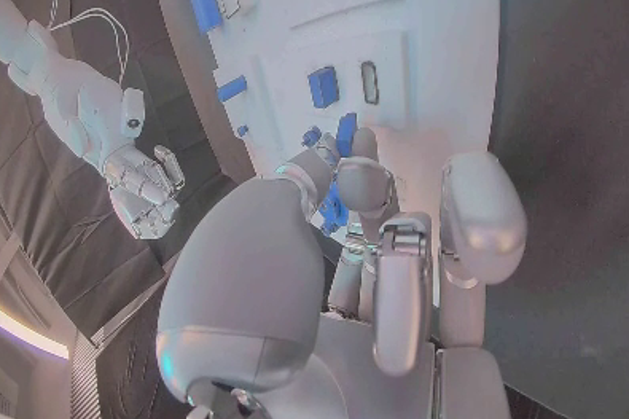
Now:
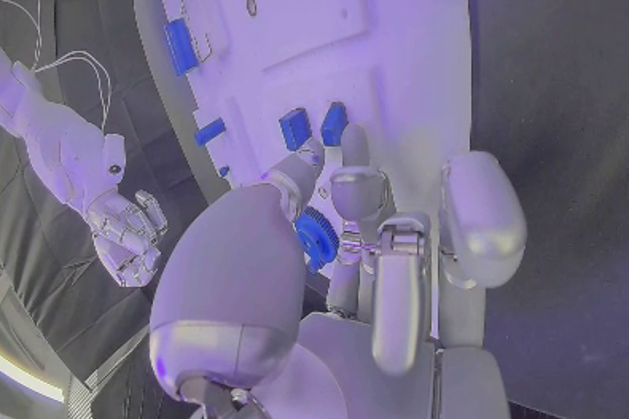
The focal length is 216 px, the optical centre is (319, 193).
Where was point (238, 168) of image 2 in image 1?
[257, 128]
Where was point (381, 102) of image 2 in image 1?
[411, 67]
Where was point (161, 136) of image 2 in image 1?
[176, 98]
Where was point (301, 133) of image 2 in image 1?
[330, 90]
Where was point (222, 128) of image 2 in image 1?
[243, 86]
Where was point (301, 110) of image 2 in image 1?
[330, 69]
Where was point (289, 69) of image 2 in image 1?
[319, 28]
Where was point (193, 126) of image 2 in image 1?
[212, 85]
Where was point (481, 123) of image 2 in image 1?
[506, 98]
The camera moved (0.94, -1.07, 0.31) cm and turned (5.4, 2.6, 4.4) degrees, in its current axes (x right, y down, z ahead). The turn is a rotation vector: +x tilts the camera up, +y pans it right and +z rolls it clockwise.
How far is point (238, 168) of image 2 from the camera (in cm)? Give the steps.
Same point in image 1: (257, 128)
Lens distortion: too large to triangulate
Estimated depth ~ 29.3 cm
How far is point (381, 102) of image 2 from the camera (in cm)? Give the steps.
Same point in image 1: (411, 67)
Lens distortion: too large to triangulate
Estimated depth ~ 12.0 cm
